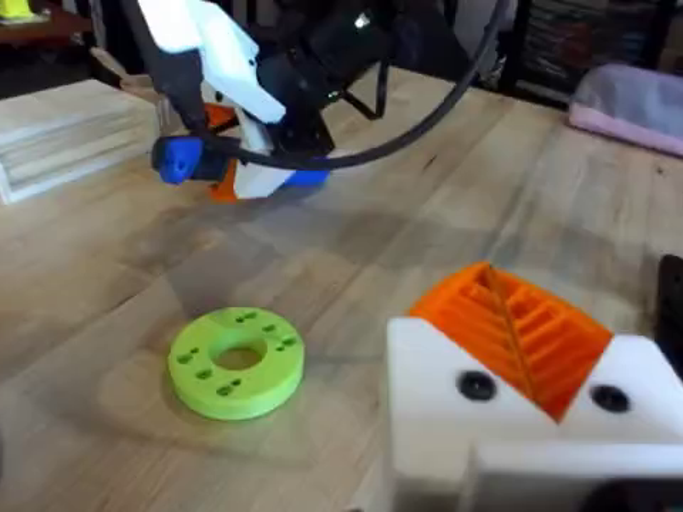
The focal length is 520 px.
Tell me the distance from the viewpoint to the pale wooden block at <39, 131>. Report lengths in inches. 22 inches
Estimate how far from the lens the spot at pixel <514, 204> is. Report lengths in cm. 61 centimeters
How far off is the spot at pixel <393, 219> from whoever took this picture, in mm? 561 millimeters
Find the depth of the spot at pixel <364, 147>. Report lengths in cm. 71 centimeters
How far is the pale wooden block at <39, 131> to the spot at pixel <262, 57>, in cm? 30 centimeters
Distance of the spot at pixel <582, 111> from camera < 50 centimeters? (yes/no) no
